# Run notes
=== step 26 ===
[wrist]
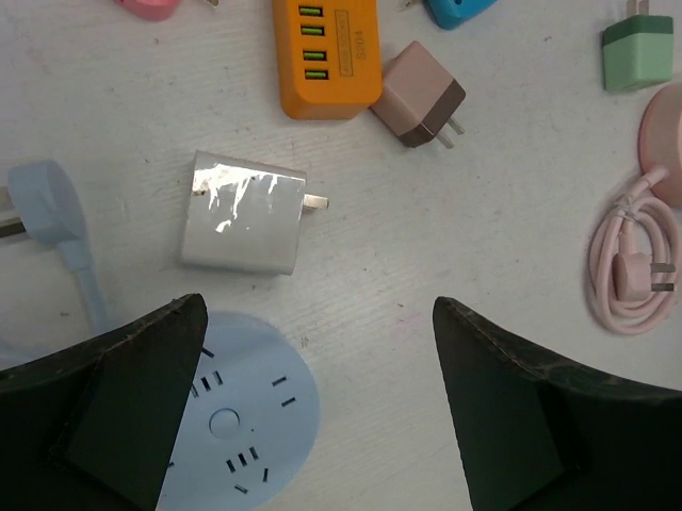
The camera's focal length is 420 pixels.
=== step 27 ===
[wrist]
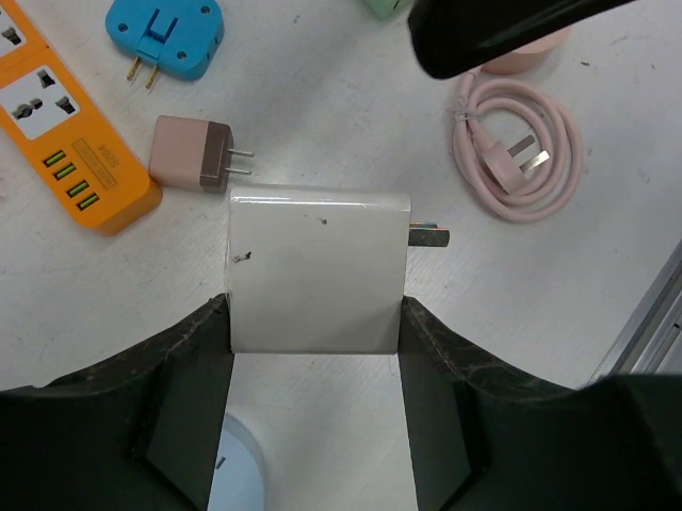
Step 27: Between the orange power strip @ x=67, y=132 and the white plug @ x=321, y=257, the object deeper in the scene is the orange power strip.
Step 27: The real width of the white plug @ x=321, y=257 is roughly six centimetres.
